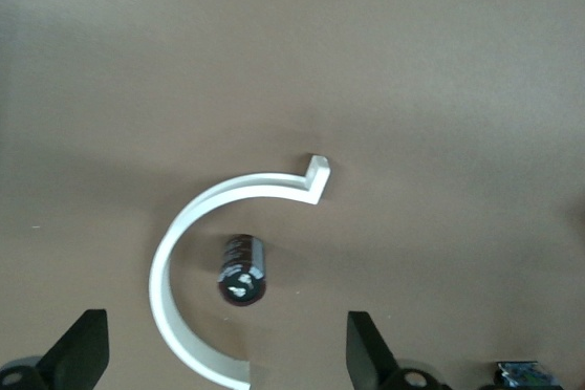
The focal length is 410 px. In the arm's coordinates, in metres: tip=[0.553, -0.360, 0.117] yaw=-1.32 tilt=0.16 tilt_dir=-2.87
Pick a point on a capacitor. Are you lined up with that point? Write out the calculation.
Capacitor: at (241, 281)
Spot straight below the gripper: (237, 225)
Gap right in the picture ~ 0.004 m
Gap up in the picture ~ -0.017 m
Picture right, in the arm's axes = (cos(yaw), sin(yaw)) = (cos(-1.32), sin(-1.32)) = (0.248, -0.969)
Picture up, in the arm's axes = (-sin(yaw), cos(yaw)) = (0.969, 0.248)
Move = gap right * picture right + gap up * picture up = 0.004 * (0.248, -0.969) + (-0.017) * (0.969, 0.248) = (-0.015, -0.008) m
Goal = tip + move = (0.553, -0.360) + (-0.015, -0.008) = (0.538, -0.368) m
Length of the move = sqrt((-0.015)**2 + (-0.008)**2) = 0.017 m
Lined up (within 0.02 m)? 0.017 < 0.02, so yes
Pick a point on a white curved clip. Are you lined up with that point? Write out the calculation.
White curved clip: at (226, 370)
Spot straight below the gripper: (237, 225)
Gap right in the picture ~ -0.011 m
Gap up in the picture ~ -0.110 m
Picture right, in the arm's axes = (cos(yaw), sin(yaw)) = (cos(-1.32), sin(-1.32)) = (0.248, -0.969)
Picture up, in the arm's axes = (-sin(yaw), cos(yaw)) = (0.969, 0.248)
Move = gap right * picture right + gap up * picture up = -0.011 * (0.248, -0.969) + (-0.110) * (0.969, 0.248) = (-0.109, -0.017) m
Goal = tip + move = (0.553, -0.360) + (-0.109, -0.017) = (0.444, -0.377) m
Length of the move = sqrt((-0.109)**2 + (-0.017)**2) = 0.110 m
Lined up (within 0.02 m)? 0.110 >= 0.02, so no
